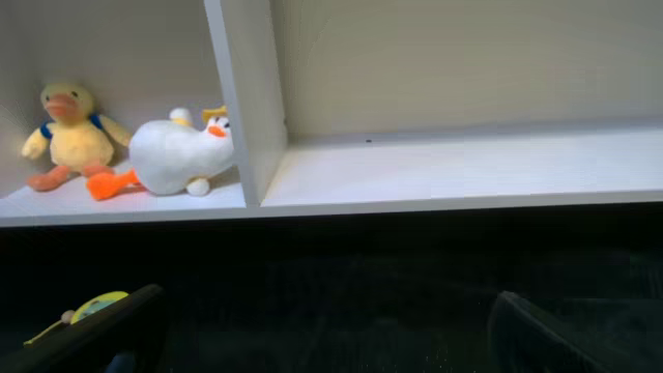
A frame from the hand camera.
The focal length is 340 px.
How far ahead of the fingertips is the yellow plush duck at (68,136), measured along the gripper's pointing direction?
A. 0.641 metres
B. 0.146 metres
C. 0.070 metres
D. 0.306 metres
D
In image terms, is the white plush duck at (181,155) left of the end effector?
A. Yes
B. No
A
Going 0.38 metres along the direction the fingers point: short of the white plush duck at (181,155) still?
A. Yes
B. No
B
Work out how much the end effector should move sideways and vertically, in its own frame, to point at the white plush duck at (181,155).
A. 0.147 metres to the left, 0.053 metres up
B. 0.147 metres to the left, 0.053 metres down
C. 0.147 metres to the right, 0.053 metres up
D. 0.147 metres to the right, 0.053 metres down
B
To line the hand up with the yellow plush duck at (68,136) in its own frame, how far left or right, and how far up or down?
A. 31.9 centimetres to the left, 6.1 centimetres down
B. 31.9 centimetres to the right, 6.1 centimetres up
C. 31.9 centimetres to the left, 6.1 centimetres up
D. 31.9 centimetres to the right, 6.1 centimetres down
A
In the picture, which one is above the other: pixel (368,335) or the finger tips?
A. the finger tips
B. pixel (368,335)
A
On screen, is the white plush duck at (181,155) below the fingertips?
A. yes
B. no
B
